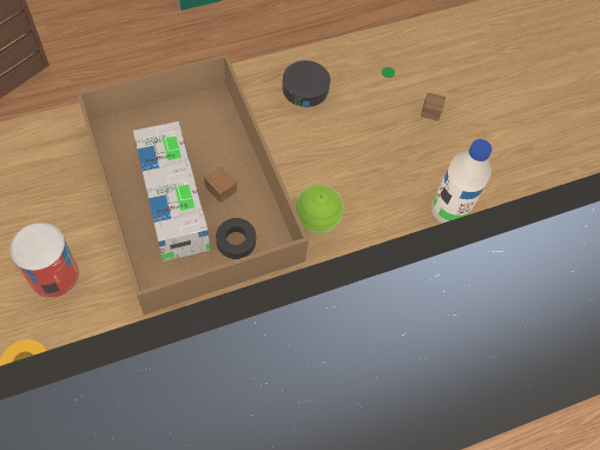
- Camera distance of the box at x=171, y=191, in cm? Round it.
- around 107 centimetres
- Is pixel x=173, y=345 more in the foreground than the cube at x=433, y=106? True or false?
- true
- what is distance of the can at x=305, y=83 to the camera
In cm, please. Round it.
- around 124 centimetres
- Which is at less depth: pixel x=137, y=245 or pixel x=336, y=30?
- pixel x=137, y=245
